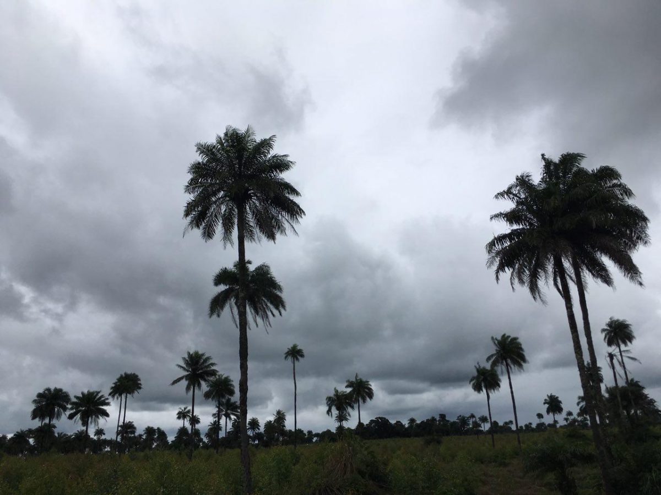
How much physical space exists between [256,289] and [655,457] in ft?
89.1

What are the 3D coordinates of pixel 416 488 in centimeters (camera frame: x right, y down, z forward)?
(484, 1365, 2559)

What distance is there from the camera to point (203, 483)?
17016mm

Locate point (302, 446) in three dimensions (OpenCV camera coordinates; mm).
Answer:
(-3583, 25152, 57219)

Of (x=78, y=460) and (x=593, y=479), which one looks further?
(x=78, y=460)

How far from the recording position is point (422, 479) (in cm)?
2562

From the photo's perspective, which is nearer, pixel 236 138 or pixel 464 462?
pixel 236 138

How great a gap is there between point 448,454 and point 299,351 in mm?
29093

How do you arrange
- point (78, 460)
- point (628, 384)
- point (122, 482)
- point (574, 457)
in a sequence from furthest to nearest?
point (628, 384) > point (78, 460) > point (574, 457) > point (122, 482)

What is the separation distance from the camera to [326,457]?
2798 centimetres

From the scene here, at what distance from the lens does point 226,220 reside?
84.3ft

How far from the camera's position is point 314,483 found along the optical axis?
78.5ft

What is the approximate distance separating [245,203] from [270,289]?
1313 centimetres

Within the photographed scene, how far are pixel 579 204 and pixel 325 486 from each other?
20273mm

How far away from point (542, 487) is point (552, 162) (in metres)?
21.6

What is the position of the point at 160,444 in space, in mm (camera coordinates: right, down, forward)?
(-27033, 31327, 72062)

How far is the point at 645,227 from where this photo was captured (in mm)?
24234

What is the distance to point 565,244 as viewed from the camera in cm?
2281

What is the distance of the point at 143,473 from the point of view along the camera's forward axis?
16.7 m

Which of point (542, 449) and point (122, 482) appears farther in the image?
point (542, 449)

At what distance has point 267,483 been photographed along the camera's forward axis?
24578 millimetres

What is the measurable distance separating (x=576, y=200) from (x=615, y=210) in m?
1.88

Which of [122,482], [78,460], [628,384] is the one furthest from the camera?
[628,384]
